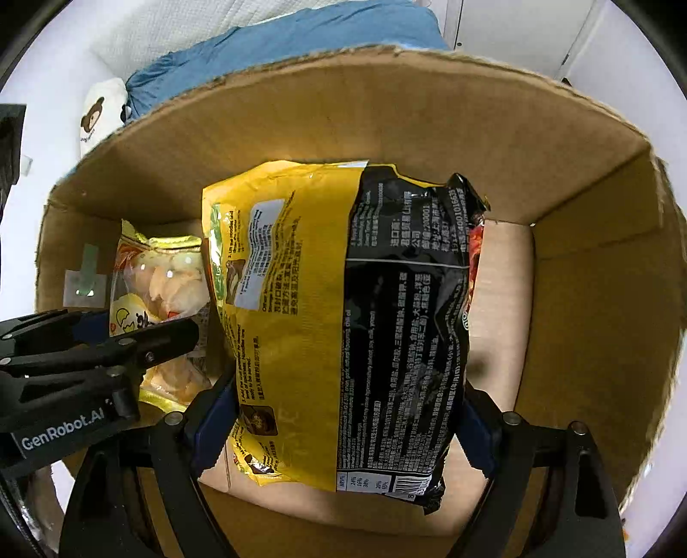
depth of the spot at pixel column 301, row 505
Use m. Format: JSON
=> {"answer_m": 0.146}
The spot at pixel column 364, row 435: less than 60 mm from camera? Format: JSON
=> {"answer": false}
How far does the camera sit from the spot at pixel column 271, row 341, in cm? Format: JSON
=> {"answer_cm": 8.6}
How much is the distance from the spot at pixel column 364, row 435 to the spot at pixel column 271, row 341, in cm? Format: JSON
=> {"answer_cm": 4.7}
